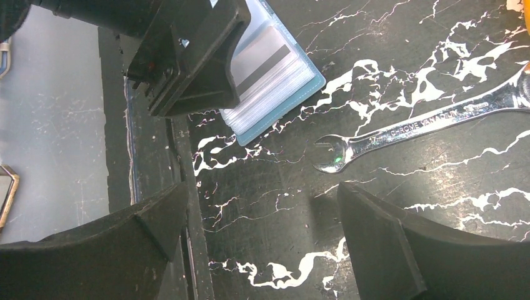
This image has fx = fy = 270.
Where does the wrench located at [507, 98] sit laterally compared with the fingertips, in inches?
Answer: 6.7 inches to the right
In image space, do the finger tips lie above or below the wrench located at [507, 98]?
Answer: below
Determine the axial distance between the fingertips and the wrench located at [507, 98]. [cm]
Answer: 6.4 centimetres
